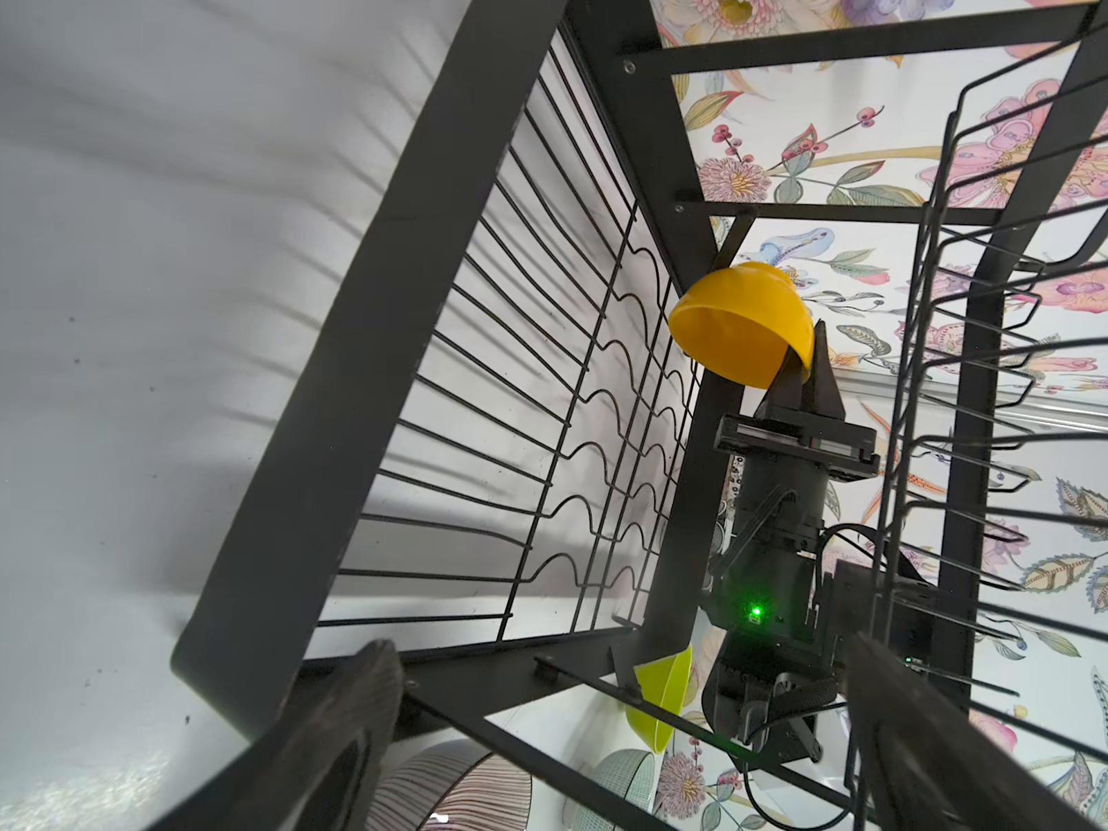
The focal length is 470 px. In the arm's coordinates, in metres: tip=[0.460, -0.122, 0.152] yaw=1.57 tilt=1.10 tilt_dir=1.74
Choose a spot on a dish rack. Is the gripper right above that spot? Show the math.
Dish rack: at (368, 345)
Going straight down, the gripper lands at: (236, 505)
Offset right in the picture ≈ 0.023 m
Offset up in the picture ≈ 0.050 m
Picture right, in the arm's axes = (cos(yaw), sin(yaw)) = (cos(1.57), sin(1.57)) = (0.001, 1.000)
Picture up, in the arm's axes = (-sin(yaw), cos(yaw)) = (-1.000, 0.001)
Move = offset right × picture right + offset up × picture up = 0.023 × (0.001, 1.000) + 0.050 × (-1.000, 0.001) = (-0.050, 0.023) m
New position = tip + move = (0.460, -0.122) + (-0.050, 0.023) = (0.410, -0.099) m
Distance to move = √((-0.050)² + 0.023²) = 0.055 m
Lined up (within 0.02 m)? 0.055 ≥ 0.02, so no
